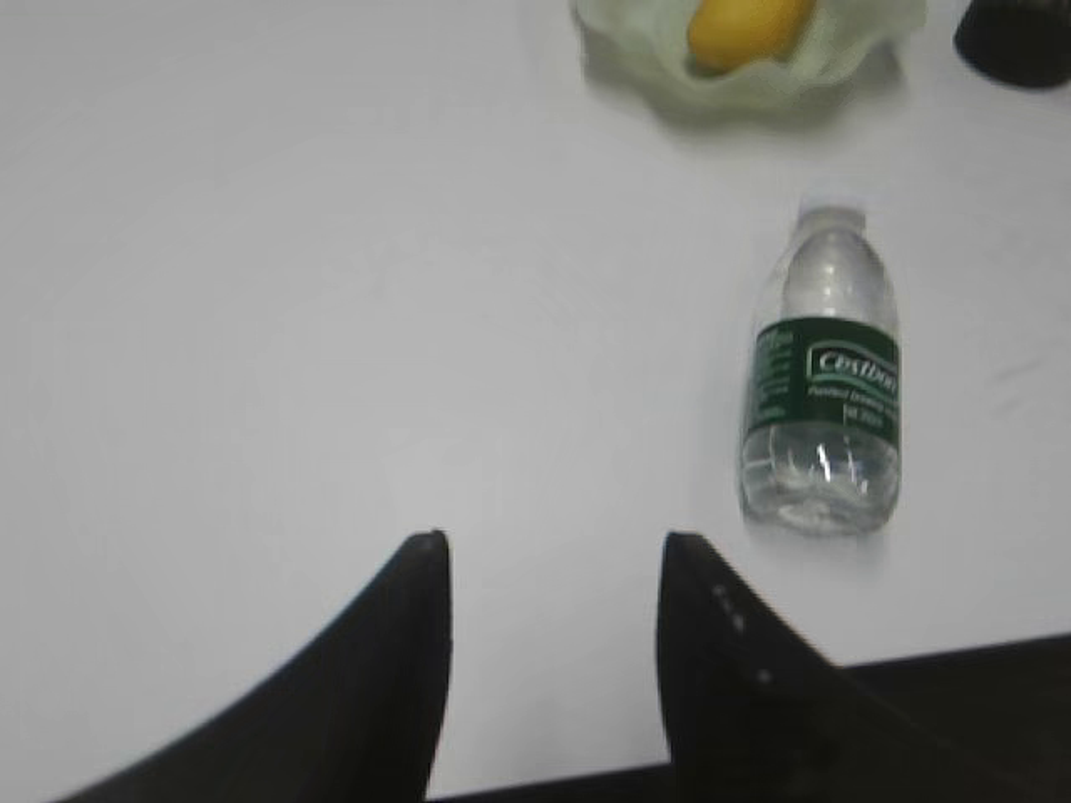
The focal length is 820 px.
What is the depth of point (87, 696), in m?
0.313
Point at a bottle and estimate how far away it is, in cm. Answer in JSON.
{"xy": [820, 455], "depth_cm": 31.1}
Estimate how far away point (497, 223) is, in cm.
44.2
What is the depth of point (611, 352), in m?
0.399
